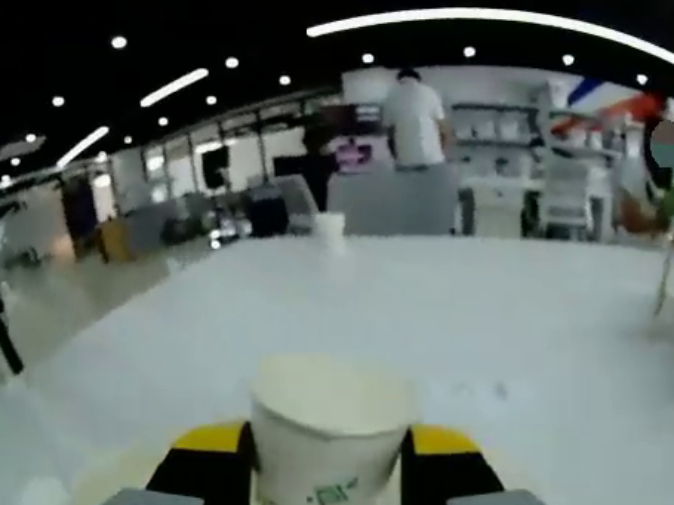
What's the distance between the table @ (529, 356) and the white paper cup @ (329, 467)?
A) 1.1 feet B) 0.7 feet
A
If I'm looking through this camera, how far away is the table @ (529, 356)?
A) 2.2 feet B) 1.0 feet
B
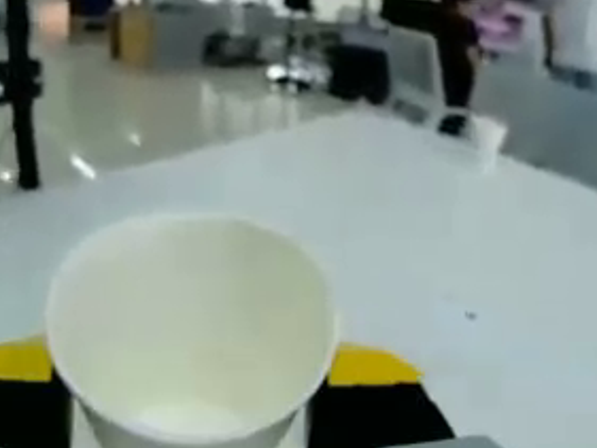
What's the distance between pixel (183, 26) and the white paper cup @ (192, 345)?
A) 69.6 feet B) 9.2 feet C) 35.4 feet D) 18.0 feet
D
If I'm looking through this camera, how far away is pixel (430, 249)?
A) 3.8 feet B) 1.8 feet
B
